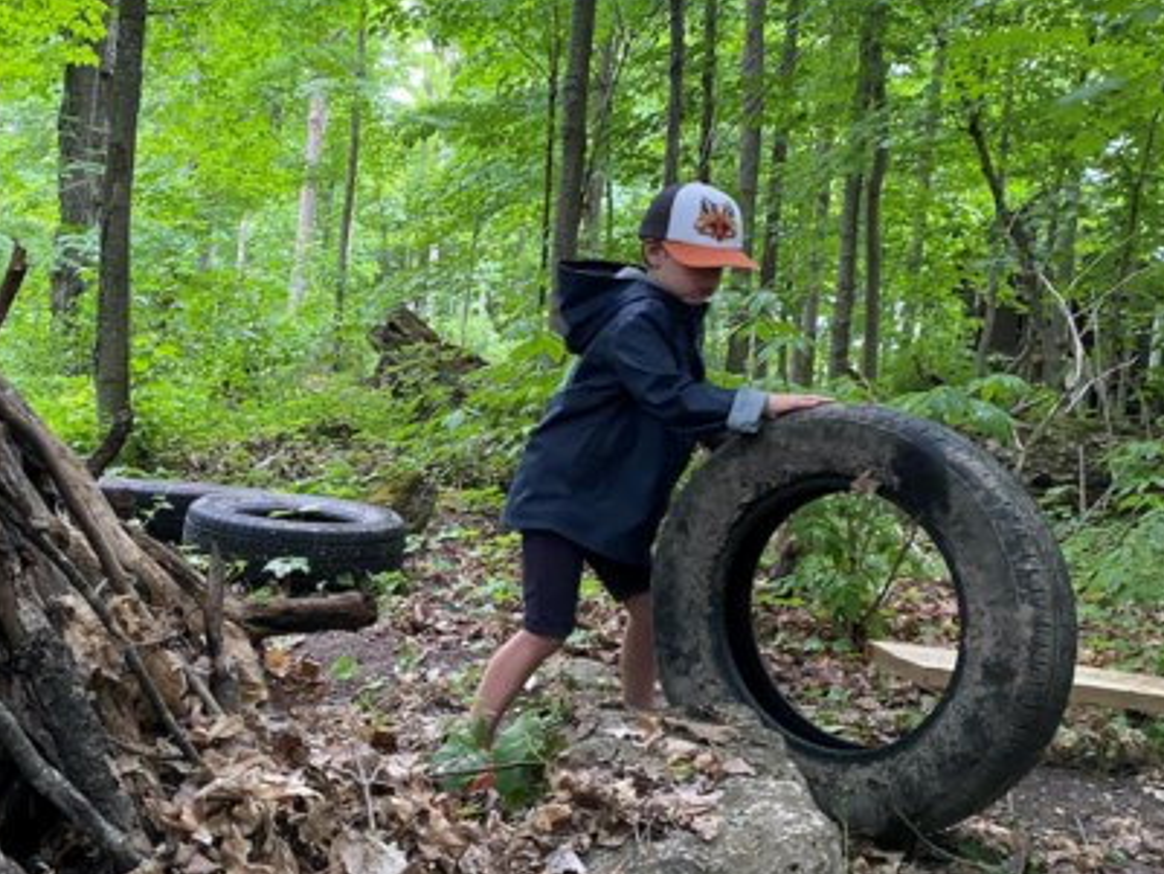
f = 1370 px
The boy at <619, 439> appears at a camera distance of 2.6 m.
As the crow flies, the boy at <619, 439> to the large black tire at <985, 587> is 0.7 m.
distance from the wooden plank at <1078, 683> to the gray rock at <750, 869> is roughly 1.1 m
